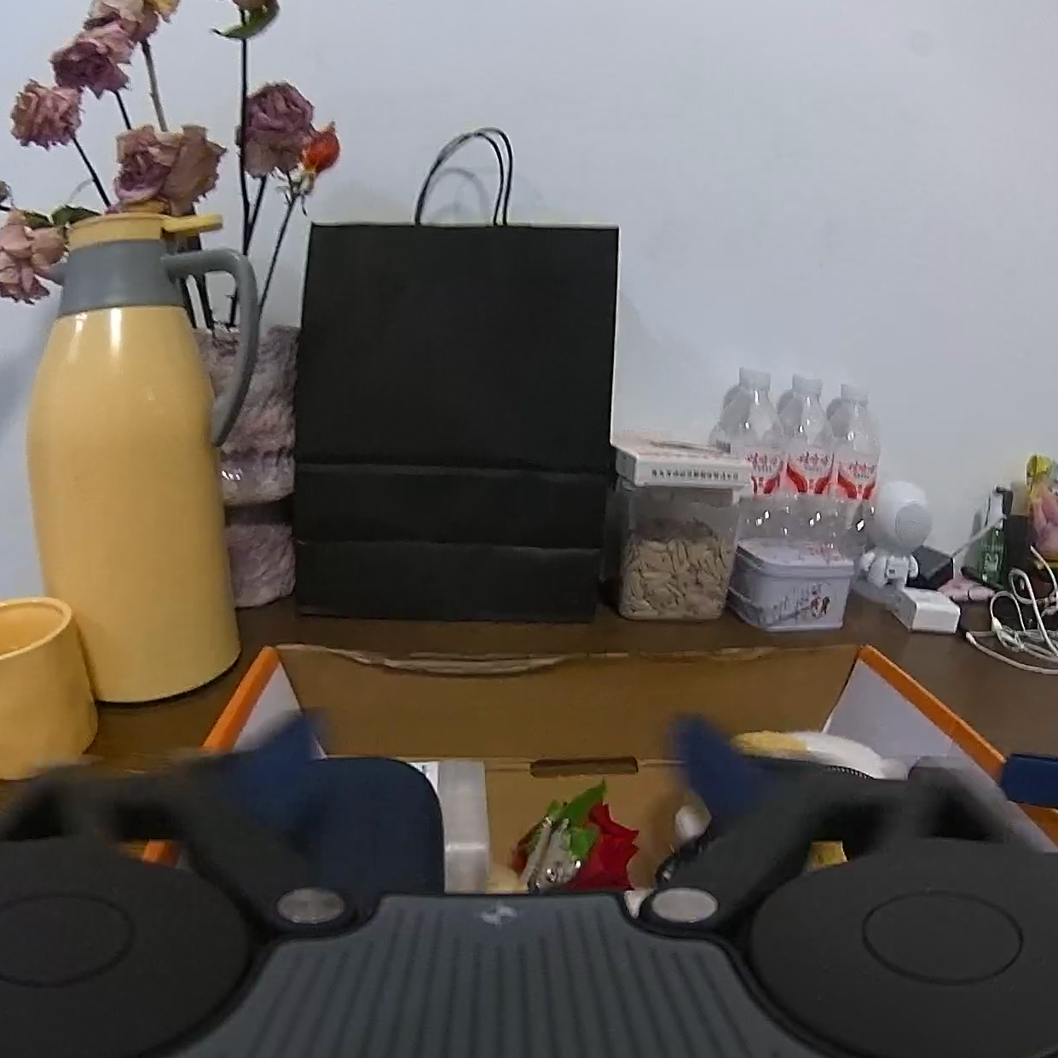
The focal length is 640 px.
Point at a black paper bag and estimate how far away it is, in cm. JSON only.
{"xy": [453, 391], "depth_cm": 47.7}
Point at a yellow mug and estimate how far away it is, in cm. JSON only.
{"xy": [13, 672], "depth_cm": 25.3}
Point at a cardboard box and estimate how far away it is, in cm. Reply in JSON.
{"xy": [552, 726], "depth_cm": 32.0}
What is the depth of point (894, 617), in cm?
55.5
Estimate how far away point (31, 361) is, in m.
0.531
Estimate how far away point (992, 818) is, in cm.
6.8
